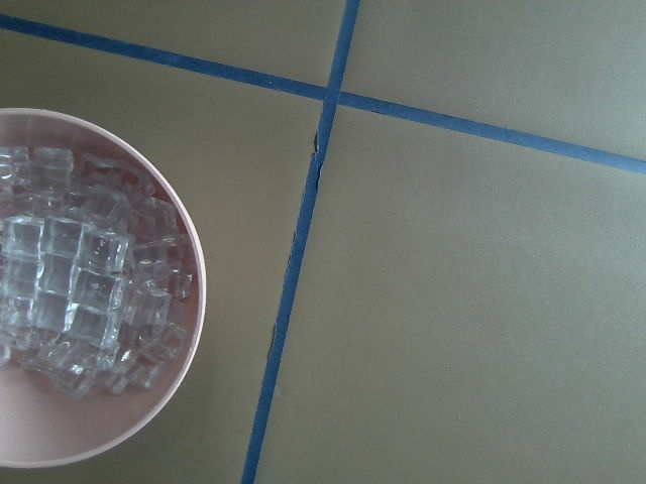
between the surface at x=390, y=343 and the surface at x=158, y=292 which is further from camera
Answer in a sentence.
The surface at x=390, y=343 is more distant.
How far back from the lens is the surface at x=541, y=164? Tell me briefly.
About 361 mm.
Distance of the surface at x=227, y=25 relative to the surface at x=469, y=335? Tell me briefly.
Best guess: 301 mm.
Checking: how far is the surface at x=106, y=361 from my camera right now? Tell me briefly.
Around 308 mm.
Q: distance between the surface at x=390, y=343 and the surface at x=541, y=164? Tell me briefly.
roughly 181 mm
